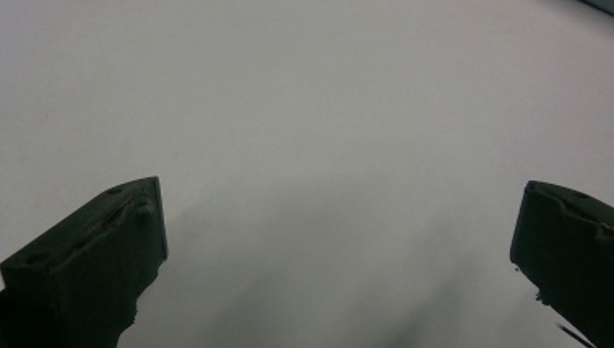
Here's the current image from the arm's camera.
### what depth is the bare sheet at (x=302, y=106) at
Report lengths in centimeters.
17.4 centimeters.

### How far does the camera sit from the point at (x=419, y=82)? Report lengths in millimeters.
188 millimeters.

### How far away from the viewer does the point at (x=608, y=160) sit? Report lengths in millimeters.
163 millimeters.

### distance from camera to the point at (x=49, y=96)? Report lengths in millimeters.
170 millimeters.

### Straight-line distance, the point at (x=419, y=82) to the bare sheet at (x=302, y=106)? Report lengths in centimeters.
6.6 centimeters.

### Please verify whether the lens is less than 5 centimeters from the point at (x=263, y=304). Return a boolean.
False

